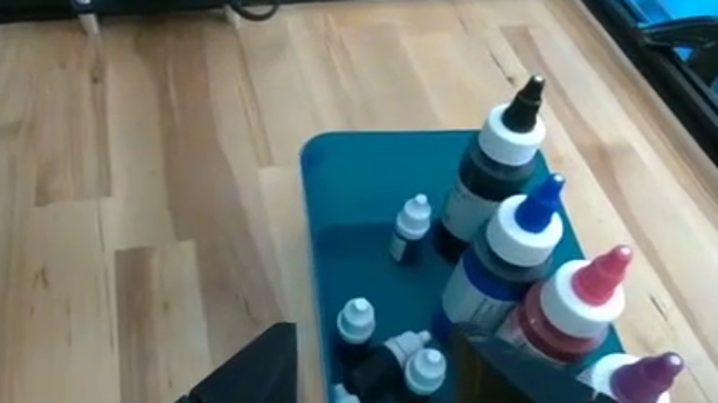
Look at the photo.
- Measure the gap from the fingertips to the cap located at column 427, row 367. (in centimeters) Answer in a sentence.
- The cap located at column 427, row 367 sits 14.8 centimeters from the gripper's fingertips.
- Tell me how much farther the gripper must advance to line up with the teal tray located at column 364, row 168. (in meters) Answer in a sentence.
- Counting only the direction the gripper points, the teal tray located at column 364, row 168 is ahead of the jaw tips by 0.207 meters.
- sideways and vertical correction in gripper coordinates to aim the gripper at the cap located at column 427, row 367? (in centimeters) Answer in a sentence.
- Aligning the claw with the cap located at column 427, row 367 in the end effector's frame takes 3.3 centimeters to the right and 8.1 centimeters down.
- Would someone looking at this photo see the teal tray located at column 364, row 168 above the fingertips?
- Yes.
